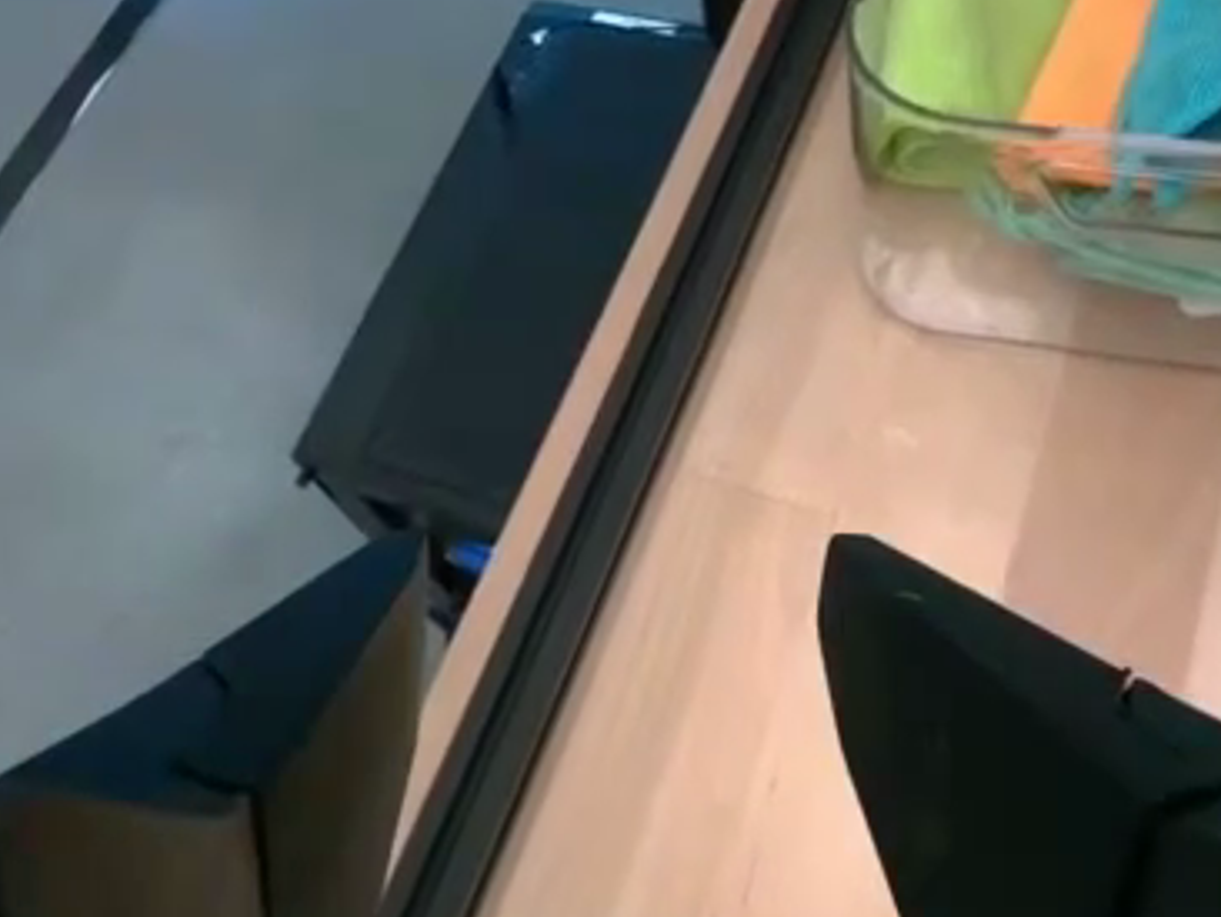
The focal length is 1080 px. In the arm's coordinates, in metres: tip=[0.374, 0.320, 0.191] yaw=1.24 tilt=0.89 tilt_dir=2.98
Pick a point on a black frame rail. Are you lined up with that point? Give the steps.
Black frame rail: at (622, 455)
Spot straight below the gripper: (730, 847)
Offset right in the picture ≈ -0.021 m
Offset up in the picture ≈ 0.106 m
Picture right, in the arm's axes = (cos(yaw), sin(yaw)) = (cos(1.24), sin(1.24)) = (0.325, 0.946)
Picture up, in the arm's axes = (-sin(yaw), cos(yaw)) = (-0.946, 0.325)
Move = offset right × picture right + offset up × picture up = -0.021 × (0.325, 0.946) + 0.106 × (-0.946, 0.325) = (-0.107, 0.015) m
Target = tip + move = (0.374, 0.320) + (-0.107, 0.015) = (0.267, 0.335) m
Length of the move = √((-0.107)² + 0.015²) = 0.108 m
Lined up (within 0.02 m)? 0.108 ≥ 0.02, so no
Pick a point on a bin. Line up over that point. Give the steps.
Bin: at (1129, 255)
Spot straight below the gripper: (730, 847)
Offset right in the picture ≈ 0.121 m
Offset up in the picture ≈ 0.140 m
Picture right, in the arm's axes = (cos(yaw), sin(yaw)) = (cos(1.24), sin(1.24)) = (0.325, 0.946)
Picture up, in the arm's axes = (-sin(yaw), cos(yaw)) = (-0.946, 0.325)
Move = offset right × picture right + offset up × picture up = 0.121 × (0.325, 0.946) + 0.140 × (-0.946, 0.325) = (-0.093, 0.160) m
Target = tip + move = (0.374, 0.320) + (-0.093, 0.160) = (0.281, 0.480) m
Length of the move = √((-0.093)² + 0.160²) = 0.185 m
Already lined up (within 0.02 m)? 0.185 ≥ 0.02, so no
